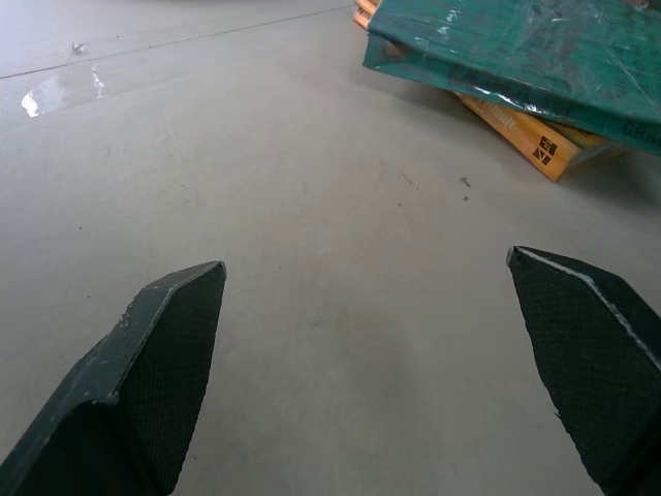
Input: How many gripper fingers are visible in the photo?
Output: Two gripper fingers
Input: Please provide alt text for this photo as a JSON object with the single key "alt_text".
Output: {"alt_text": "Two dark gripper fingers above a pale grey surface, with a stack of books in the upper right corner."}
Input: Determine the distance from the spot at (522, 133) to the point at (387, 49). Report lengths in inches. Return JSON.
Output: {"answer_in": 3.8}
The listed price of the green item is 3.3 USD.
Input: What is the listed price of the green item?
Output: 3.3 USD
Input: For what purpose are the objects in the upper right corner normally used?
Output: Reading
